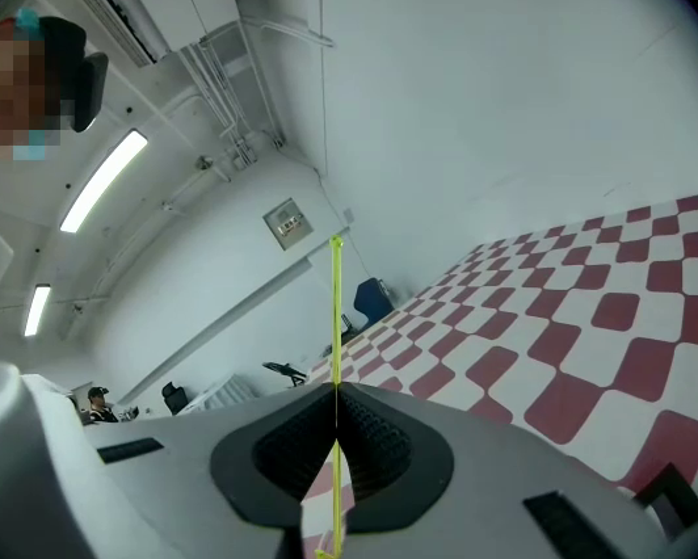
Looking at this photo, what's the depth of the spot at pixel (x=226, y=256)?
2.40 meters
In terms of distance to the camera, which is greater: the spot at pixel (x=164, y=344) or the spot at pixel (x=408, y=333)?
the spot at pixel (x=164, y=344)
At what distance from the camera does the spot at pixel (x=231, y=168) appear?
2.28 meters
Which one is more in the foreground, the spot at pixel (x=183, y=151) or the spot at pixel (x=284, y=137)?
the spot at pixel (x=183, y=151)
Find the distance between the spot at pixel (x=246, y=138) and the camera.
2.01 meters
